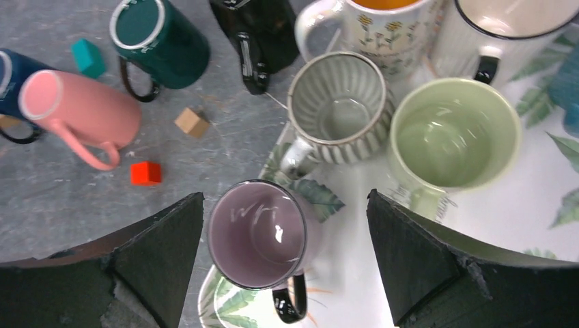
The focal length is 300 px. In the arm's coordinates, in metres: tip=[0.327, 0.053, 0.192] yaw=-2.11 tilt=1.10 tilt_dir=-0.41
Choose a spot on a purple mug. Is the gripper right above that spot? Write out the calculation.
Purple mug: at (264, 231)
Spot straight below the gripper: (326, 212)
Offset right in the picture ≈ -0.067 m
Offset up in the picture ≈ -0.020 m
Picture right, in the arm's axes = (cos(yaw), sin(yaw)) = (cos(-2.11), sin(-2.11)) = (-0.513, -0.858)
Picture up, in the arm's axes = (-sin(yaw), cos(yaw)) = (0.858, -0.513)
Move = offset right · picture right + offset up · picture up = -0.067 · (-0.513, -0.858) + (-0.020) · (0.858, -0.513) = (0.017, 0.068) m
New position = tip + move = (0.327, 0.053) + (0.017, 0.068) = (0.344, 0.121) m
Distance to move = √(0.017² + 0.068²) = 0.070 m
Lined up (within 0.02 m)? 0.070 ≥ 0.02, so no
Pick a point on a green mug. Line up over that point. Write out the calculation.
Green mug: at (455, 129)
Spot straight below the gripper: (326, 212)
Offset right in the picture ≈ 0.127 m
Offset up in the picture ≈ 0.077 m
Picture right, in the arm's axes = (cos(yaw), sin(yaw)) = (cos(-2.11), sin(-2.11)) = (-0.513, -0.858)
Picture up, in the arm's axes = (-sin(yaw), cos(yaw)) = (0.858, -0.513)
Move = offset right · picture right + offset up · picture up = 0.127 · (-0.513, -0.858) + 0.077 · (0.858, -0.513) = (0.001, -0.148) m
New position = tip + move = (0.327, 0.053) + (0.001, -0.148) = (0.328, -0.095) m
Distance to move = √(0.001² + (-0.148)²) = 0.148 m
Already lined up (within 0.02 m)? 0.148 ≥ 0.02, so no
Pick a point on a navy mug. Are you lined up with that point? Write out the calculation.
Navy mug: at (18, 66)
Spot straight below the gripper: (326, 212)
Offset right in the picture ≈ -0.371 m
Offset up in the picture ≈ 0.180 m
Picture right, in the arm's axes = (cos(yaw), sin(yaw)) = (cos(-2.11), sin(-2.11)) = (-0.513, -0.858)
Picture up, in the arm's axes = (-sin(yaw), cos(yaw)) = (0.858, -0.513)
Move = offset right · picture right + offset up · picture up = -0.371 · (-0.513, -0.858) + 0.180 · (0.858, -0.513) = (0.345, 0.226) m
New position = tip + move = (0.327, 0.053) + (0.345, 0.226) = (0.672, 0.279) m
Distance to move = √(0.345² + 0.226²) = 0.412 m
Lined up (within 0.02 m)? 0.412 ≥ 0.02, so no
